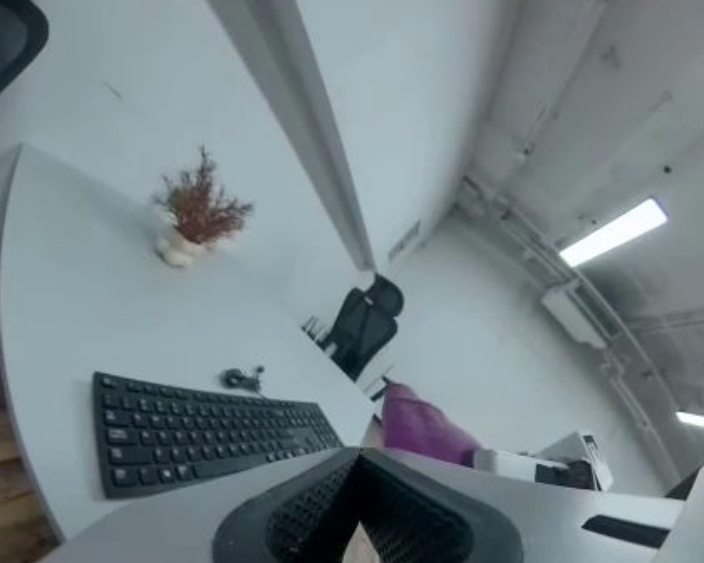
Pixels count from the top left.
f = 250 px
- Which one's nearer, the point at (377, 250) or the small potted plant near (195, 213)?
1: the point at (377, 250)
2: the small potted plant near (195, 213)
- 2
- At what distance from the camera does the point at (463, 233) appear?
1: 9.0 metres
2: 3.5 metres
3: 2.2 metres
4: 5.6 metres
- 2
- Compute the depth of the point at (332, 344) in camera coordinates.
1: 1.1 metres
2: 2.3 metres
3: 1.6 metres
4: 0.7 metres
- 3
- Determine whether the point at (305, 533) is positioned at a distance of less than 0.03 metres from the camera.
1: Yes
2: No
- 2
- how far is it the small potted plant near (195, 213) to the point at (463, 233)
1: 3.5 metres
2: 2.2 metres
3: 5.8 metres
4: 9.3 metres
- 1
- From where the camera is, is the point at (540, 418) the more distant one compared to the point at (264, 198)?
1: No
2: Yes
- 2
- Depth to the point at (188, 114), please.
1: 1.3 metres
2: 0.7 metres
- 2
